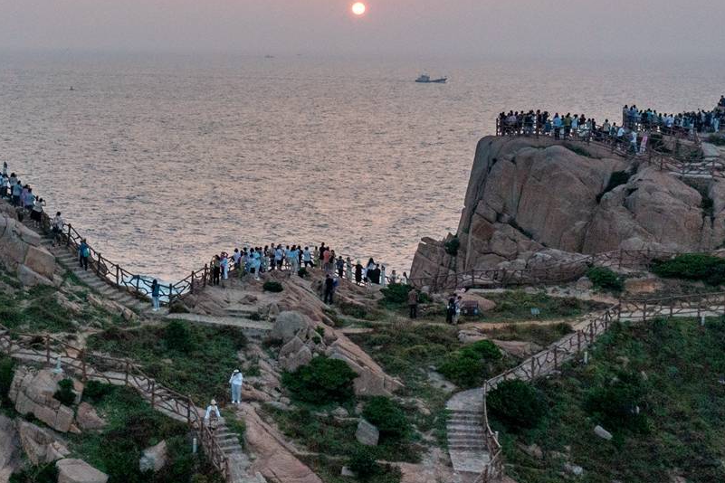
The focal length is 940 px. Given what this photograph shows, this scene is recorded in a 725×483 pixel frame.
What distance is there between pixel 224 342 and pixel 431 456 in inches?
425

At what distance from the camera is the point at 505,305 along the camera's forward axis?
48801mm

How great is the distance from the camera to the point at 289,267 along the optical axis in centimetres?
5240

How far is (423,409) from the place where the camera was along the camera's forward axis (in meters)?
36.5

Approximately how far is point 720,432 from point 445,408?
10407mm

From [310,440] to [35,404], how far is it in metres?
9.74

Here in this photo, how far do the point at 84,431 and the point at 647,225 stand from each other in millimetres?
37706

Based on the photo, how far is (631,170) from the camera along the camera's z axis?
6309 centimetres

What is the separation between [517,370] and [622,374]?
13.4 feet

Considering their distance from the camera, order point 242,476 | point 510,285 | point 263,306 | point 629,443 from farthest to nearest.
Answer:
point 510,285 → point 263,306 → point 629,443 → point 242,476

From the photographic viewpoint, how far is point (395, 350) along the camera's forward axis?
4168 cm

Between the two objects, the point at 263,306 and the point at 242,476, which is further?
the point at 263,306

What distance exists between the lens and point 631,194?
198ft

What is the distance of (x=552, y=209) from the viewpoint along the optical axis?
62749 mm

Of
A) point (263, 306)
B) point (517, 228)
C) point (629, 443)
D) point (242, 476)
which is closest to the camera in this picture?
point (242, 476)

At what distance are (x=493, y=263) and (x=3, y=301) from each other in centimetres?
3506

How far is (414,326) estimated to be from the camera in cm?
4529

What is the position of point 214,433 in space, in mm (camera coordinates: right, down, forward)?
(-4991, 6420, 31439)

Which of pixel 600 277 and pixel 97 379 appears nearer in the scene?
pixel 97 379

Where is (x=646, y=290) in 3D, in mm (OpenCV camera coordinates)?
(13920, 2352, 48958)

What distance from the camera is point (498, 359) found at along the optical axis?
40.0m

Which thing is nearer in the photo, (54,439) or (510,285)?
(54,439)

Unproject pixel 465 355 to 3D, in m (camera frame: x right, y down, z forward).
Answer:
(4.13, 4.68, 39.95)
